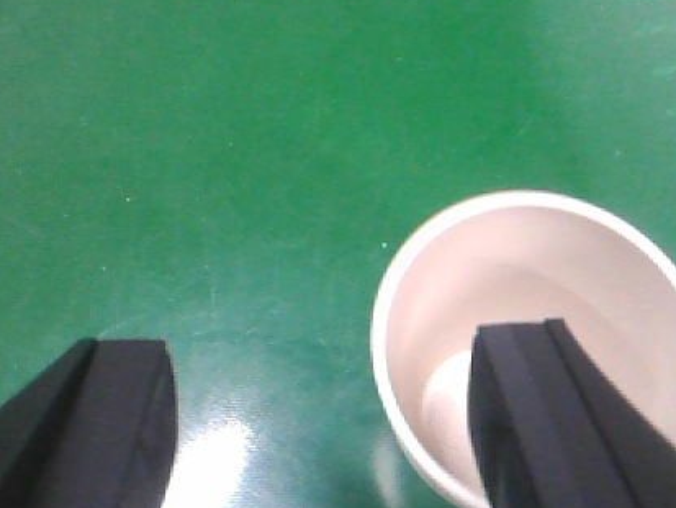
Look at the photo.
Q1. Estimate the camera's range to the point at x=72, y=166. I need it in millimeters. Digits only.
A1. 339

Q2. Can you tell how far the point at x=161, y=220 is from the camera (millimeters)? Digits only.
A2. 328

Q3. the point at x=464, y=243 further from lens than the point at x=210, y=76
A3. no

